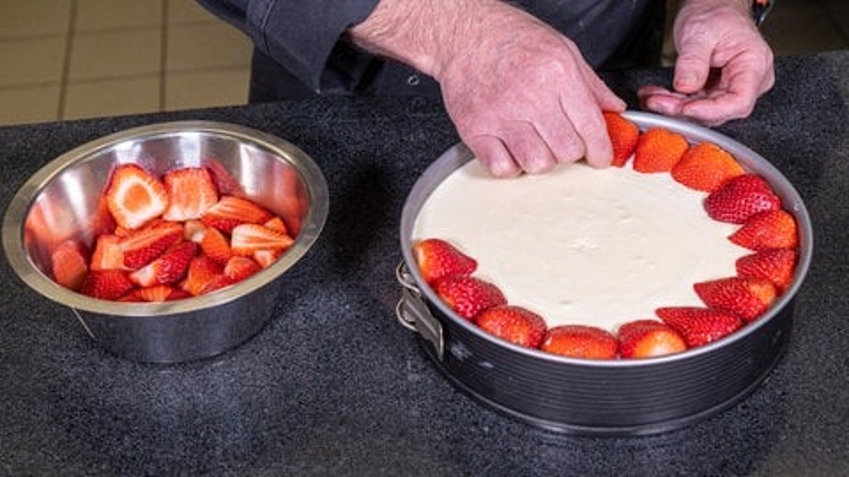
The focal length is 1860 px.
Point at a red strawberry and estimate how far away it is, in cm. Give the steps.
Position in the image: (699, 324)
Edges: (658, 317), (740, 327)
Size in the image = sqrt((740 - 658)**2 + (327 - 317)**2) = 83 px
Actual size ~ 5.1 cm
Depth = focal length * actual size / size in the image = 1860 * 5.1 / 83 = 114.3 cm
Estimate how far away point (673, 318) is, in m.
1.166
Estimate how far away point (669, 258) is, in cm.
122.5
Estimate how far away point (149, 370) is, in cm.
124.6
